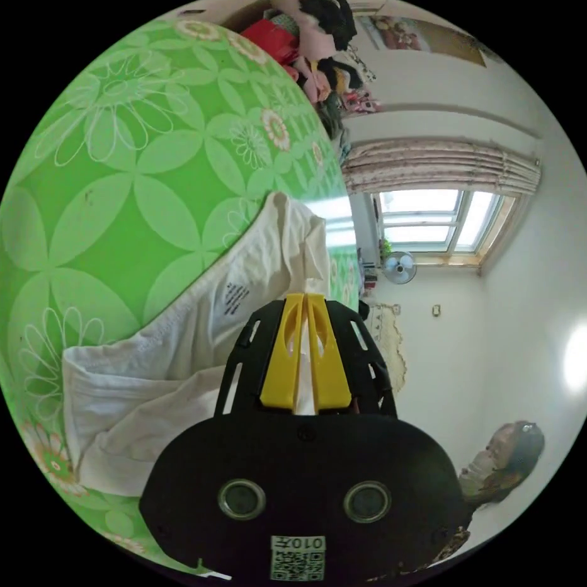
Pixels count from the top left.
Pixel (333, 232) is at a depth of 0.35 m.
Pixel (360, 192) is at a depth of 1.37 m.
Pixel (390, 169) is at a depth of 1.04 m.
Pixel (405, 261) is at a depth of 1.84 m.
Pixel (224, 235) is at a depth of 0.12 m.
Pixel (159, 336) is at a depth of 0.08 m.
